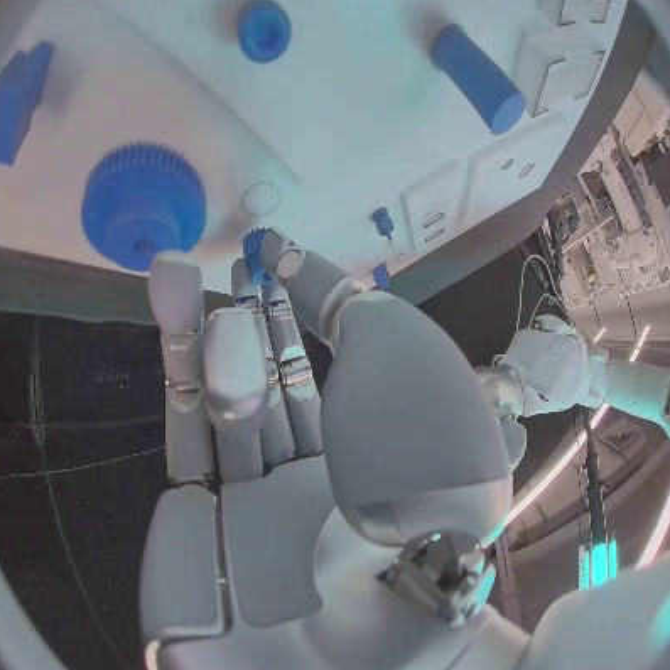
the blue gear at pixel 144,203 camera range	6.8 cm.
